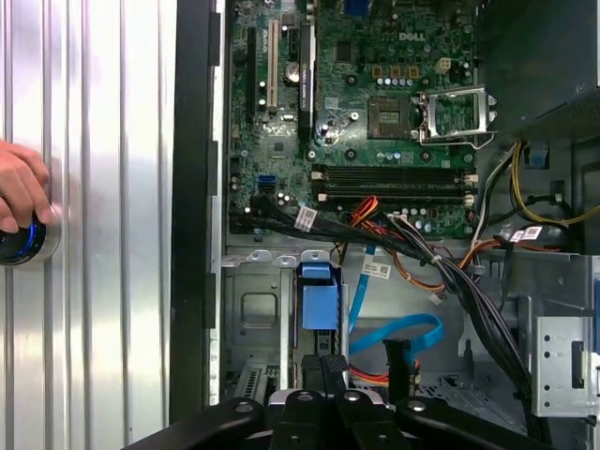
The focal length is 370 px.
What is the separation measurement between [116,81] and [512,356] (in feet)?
1.43

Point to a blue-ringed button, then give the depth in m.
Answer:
(21, 242), 0.346 m

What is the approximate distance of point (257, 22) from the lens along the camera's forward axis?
0.37 m

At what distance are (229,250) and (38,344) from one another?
0.22 meters

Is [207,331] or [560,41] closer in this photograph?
[207,331]

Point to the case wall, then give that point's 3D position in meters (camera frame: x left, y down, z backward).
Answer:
(192, 187), at (0.059, -0.023, -0.208)

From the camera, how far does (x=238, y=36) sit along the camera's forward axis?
0.37 m

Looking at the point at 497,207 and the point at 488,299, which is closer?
the point at 488,299

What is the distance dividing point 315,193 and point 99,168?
22.4 cm

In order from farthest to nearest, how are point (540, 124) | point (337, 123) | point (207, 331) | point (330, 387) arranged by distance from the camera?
point (337, 123), point (540, 124), point (207, 331), point (330, 387)

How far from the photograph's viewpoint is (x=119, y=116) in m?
0.38

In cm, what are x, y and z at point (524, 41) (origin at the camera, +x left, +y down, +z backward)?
(-18.8, -15.5, -30.5)

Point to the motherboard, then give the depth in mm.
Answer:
(356, 94), 370 mm

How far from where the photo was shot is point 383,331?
11.05 inches

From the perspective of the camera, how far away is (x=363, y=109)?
370 millimetres

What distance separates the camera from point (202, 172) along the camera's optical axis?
0.21 meters

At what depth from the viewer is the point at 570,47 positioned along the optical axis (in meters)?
0.26

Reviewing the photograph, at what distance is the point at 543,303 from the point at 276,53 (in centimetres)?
31.1

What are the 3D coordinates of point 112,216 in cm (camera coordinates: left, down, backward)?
(19.1, -1.3, -38.2)

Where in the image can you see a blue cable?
(428, 321)

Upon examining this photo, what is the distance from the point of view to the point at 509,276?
0.29 meters
